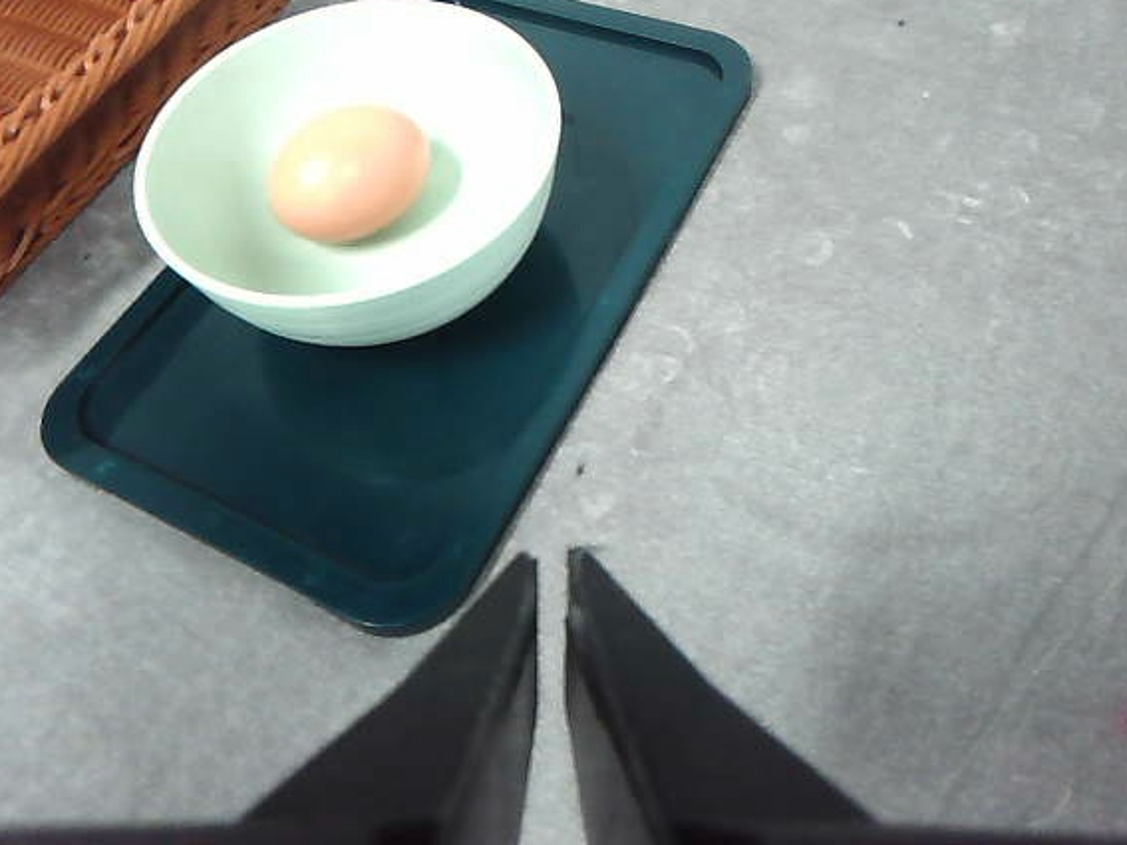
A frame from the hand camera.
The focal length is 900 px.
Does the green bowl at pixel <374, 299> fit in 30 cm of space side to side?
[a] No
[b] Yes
b

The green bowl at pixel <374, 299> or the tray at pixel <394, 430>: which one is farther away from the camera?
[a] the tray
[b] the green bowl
a

